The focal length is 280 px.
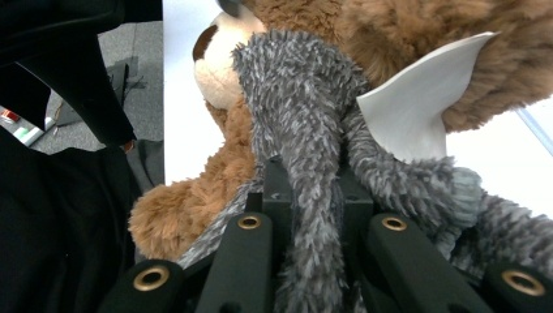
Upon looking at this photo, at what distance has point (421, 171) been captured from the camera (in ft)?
0.257

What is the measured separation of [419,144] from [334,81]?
3.7 centimetres

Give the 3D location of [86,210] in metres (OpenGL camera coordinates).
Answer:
(-0.194, -0.055, -0.289)

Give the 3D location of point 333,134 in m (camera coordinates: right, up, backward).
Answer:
(0.018, 0.007, -0.090)

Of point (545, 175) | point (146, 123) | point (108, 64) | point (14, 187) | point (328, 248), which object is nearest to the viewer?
point (328, 248)

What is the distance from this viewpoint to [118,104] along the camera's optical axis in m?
0.466

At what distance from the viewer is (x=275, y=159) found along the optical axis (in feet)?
0.309

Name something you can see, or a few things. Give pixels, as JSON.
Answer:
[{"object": "white fabric tag", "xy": [416, 98]}]

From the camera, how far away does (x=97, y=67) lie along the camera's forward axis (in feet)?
1.310

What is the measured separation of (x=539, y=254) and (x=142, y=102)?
1383 millimetres

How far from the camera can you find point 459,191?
73mm

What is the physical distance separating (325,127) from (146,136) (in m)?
1.203

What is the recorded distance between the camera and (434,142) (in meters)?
0.102

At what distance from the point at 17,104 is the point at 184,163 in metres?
1.063

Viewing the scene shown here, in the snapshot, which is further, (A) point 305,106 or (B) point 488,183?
(B) point 488,183

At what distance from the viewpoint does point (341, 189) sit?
7.9 centimetres

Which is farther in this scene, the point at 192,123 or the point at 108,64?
the point at 108,64

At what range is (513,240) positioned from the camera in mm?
71
